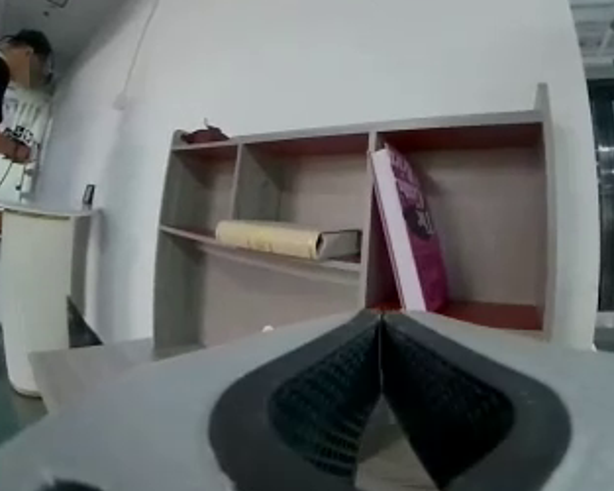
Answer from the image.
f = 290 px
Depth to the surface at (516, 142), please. Around 14.3 in.
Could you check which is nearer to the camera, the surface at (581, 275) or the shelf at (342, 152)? The surface at (581, 275).
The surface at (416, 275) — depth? Around 14.3 in.
